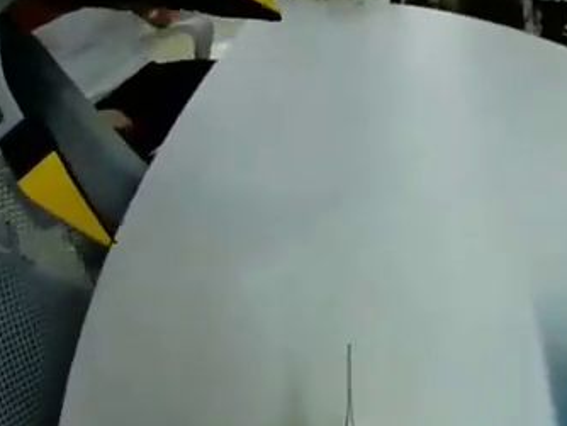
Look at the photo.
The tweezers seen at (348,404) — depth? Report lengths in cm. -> 13.6 cm.
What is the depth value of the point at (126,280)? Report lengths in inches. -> 7.6 in.
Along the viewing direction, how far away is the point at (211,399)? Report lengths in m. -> 0.146 m.
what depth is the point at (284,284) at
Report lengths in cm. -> 18.3 cm.
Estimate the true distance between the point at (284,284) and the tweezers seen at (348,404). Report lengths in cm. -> 7.0 cm.
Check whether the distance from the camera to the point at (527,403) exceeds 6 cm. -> Yep.
